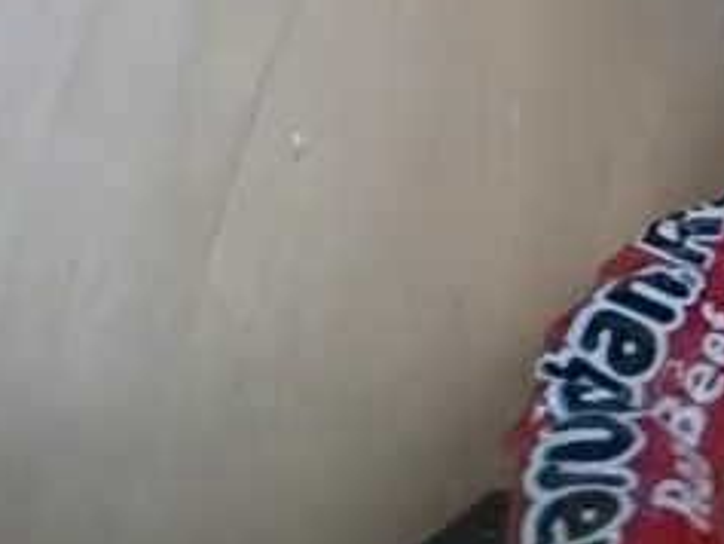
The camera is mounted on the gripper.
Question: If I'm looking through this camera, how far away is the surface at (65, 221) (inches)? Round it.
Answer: 4 inches

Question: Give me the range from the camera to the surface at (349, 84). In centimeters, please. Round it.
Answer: 12 centimeters

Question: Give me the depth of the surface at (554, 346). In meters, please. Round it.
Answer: 0.10 meters

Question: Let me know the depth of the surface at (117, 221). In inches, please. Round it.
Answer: 4 inches

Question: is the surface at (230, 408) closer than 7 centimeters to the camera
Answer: no

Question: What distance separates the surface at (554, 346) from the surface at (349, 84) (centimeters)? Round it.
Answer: 4 centimeters

